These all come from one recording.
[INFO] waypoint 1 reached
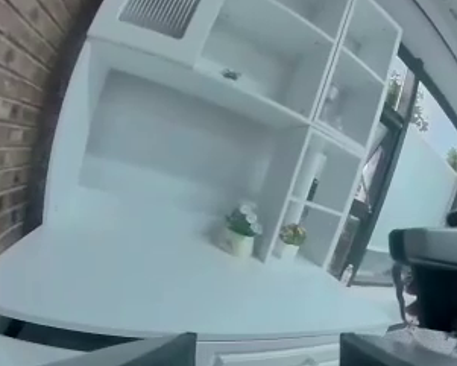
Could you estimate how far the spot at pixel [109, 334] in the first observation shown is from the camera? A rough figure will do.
approx. 29 cm

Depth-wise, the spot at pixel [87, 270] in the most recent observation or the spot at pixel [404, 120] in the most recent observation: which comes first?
the spot at pixel [87, 270] in the most recent observation

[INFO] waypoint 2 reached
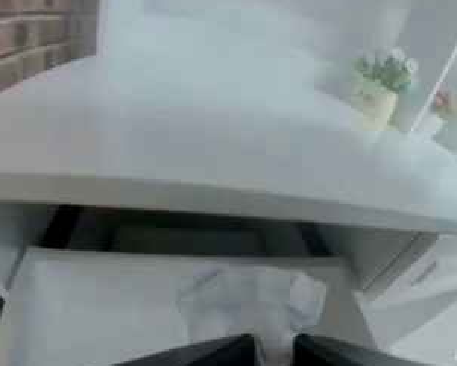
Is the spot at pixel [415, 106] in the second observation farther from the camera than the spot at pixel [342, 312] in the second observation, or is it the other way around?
the spot at pixel [415, 106] in the second observation

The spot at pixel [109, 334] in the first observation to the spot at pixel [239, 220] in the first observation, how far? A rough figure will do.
approx. 55 cm

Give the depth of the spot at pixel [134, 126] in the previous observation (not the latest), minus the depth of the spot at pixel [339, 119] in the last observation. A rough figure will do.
54 cm

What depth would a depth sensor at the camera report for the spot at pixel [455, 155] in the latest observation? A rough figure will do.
approx. 53 cm

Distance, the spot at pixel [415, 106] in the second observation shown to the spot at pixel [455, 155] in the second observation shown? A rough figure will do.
approx. 28 cm

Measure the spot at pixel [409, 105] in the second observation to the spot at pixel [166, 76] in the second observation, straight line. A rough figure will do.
approx. 58 cm

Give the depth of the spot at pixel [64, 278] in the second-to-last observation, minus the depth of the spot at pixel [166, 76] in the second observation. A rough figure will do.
11 cm

